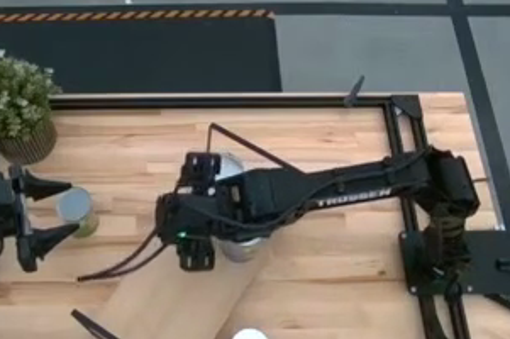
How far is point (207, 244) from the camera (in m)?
0.84
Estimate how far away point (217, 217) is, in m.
0.69
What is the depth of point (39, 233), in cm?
82.8
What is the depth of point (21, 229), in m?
0.83
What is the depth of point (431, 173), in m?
0.71
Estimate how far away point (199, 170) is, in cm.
80.8
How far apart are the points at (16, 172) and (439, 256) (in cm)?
71.5
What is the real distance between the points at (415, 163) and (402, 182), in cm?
3.0
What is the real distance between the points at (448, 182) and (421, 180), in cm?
7.2
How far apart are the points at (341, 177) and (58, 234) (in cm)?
44.0
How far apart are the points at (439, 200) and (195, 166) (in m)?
0.33
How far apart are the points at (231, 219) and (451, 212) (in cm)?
27.7
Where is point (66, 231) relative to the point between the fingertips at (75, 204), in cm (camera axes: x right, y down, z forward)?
-0.7, 4.1, -3.3
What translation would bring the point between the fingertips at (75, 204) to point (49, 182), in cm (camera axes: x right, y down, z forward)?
-4.5, -3.6, 1.2
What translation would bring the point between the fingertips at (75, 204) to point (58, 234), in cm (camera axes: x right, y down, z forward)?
-1.8, 4.6, -3.9
